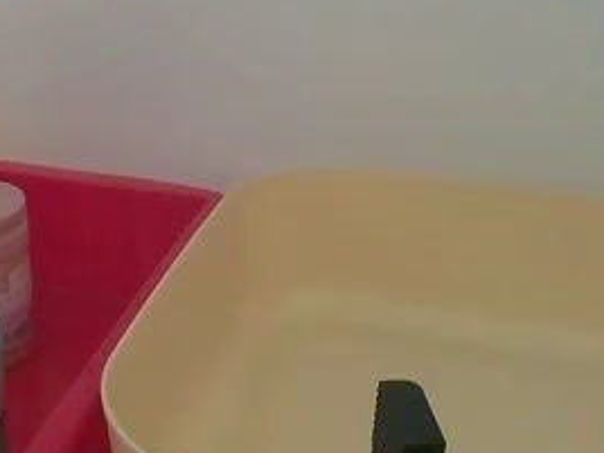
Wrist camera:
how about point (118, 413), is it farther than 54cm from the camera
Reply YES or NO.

NO

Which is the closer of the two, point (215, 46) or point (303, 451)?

point (303, 451)

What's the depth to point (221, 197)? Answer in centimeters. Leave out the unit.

44.0

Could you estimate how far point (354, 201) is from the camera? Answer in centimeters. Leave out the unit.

48.1

